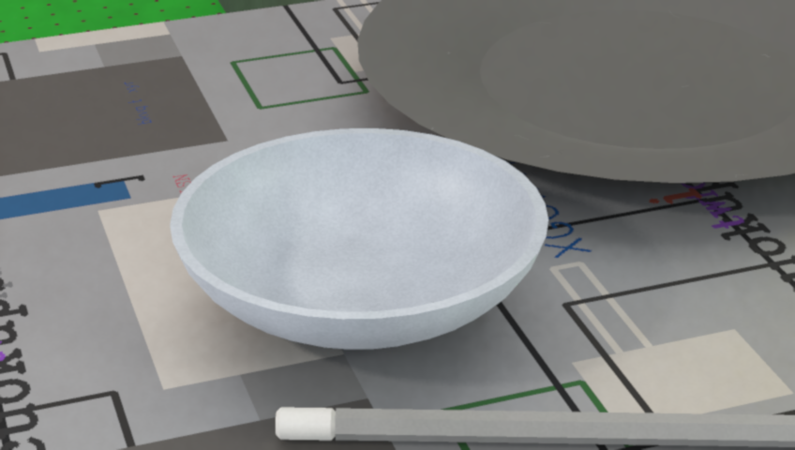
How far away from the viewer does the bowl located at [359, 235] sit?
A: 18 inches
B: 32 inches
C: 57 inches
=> A
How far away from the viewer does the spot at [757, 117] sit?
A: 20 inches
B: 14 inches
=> A
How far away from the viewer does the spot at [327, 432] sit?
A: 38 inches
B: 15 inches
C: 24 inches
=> B
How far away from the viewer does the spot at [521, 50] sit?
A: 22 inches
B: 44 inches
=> A
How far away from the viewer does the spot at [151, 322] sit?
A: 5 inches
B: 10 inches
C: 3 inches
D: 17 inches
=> D
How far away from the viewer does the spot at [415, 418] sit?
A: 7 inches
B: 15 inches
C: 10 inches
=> B
